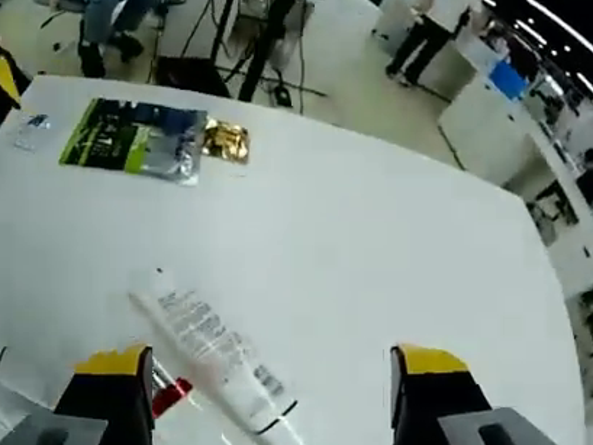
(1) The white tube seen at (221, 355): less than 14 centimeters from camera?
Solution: No.
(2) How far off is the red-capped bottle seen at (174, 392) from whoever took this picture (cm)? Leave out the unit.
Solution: 17.1
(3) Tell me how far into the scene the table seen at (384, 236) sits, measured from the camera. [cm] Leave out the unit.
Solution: 38.3
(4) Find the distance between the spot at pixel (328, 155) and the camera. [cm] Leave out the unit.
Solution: 42.4
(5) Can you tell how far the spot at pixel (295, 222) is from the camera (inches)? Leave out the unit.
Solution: 13.2
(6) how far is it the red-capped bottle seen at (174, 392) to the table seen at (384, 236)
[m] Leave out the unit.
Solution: 0.302
